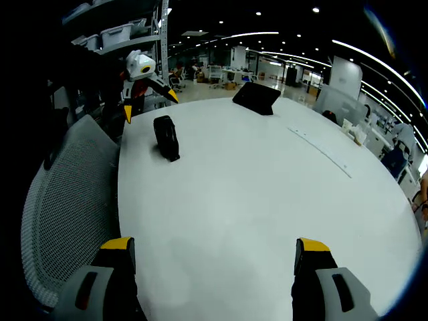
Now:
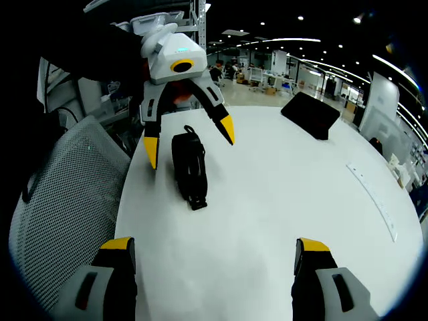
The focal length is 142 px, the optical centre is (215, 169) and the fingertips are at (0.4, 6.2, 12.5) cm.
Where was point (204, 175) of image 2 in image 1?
[176, 139]
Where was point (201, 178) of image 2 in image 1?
[174, 142]
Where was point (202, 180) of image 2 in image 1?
[175, 143]
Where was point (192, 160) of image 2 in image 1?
[168, 127]
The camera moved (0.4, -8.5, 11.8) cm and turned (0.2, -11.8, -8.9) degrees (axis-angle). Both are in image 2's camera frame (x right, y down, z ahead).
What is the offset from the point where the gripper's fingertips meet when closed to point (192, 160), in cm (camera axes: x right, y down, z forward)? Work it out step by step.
Same point in image 1: (168, 127)
Lens distortion: too large to triangulate
Depth: about 19.6 cm
Right of the camera = (x - centre x) * depth / focal length = (192 - 215) * 19.6 / 142 = -3.2 cm
Down from the camera = (y - centre y) * depth / focal length = (160 - 169) * 19.6 / 142 = -1.2 cm
From the fingertips = (right, down, depth) - fingertips = (-3.2, -1.2, 19.6) - (0.4, 6.2, 12.5) = (-3.6, -7.4, 7.1) cm
Between the fingers? no
